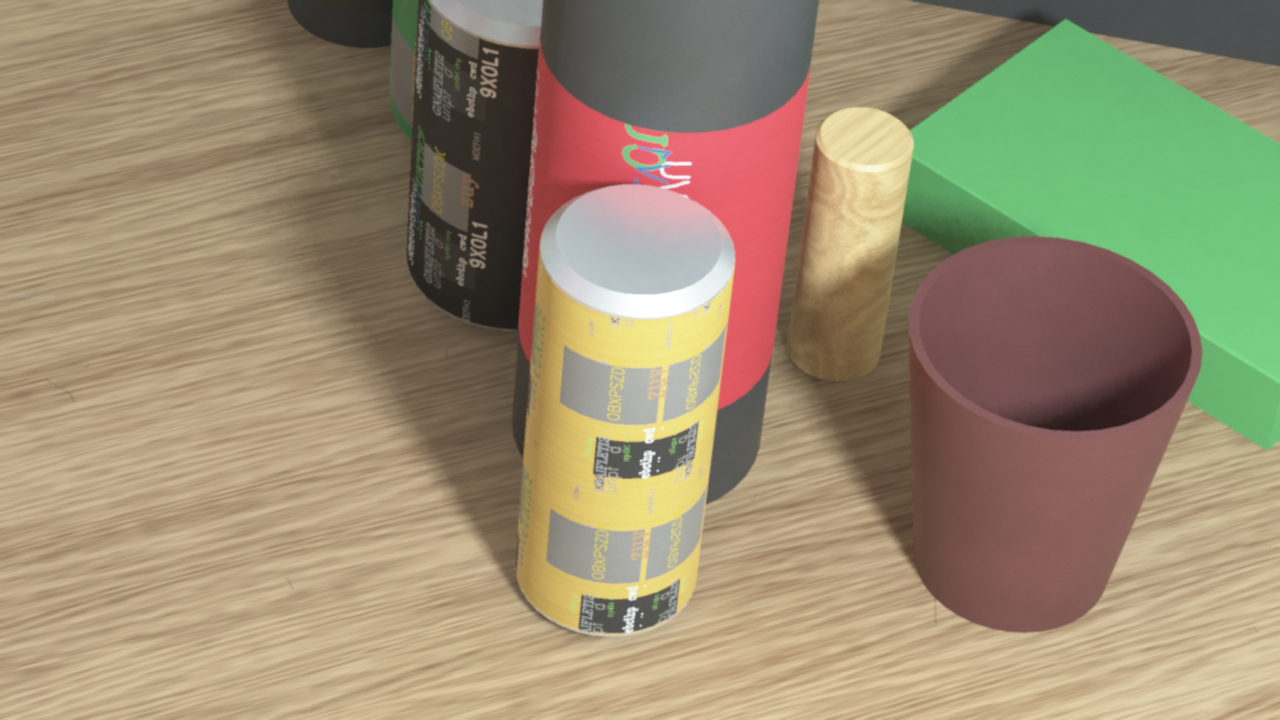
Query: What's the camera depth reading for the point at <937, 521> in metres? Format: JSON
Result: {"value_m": 1.18}
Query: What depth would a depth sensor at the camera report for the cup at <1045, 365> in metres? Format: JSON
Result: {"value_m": 1.21}
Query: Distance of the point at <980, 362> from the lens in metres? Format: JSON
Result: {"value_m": 1.20}
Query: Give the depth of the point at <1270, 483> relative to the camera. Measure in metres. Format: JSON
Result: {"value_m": 1.25}
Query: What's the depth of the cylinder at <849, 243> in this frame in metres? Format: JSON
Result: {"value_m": 1.23}
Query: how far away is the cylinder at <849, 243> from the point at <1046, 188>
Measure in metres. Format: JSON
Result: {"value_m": 0.10}
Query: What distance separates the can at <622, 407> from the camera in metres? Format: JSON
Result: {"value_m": 1.11}
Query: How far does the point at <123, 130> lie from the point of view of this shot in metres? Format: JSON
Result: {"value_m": 1.33}
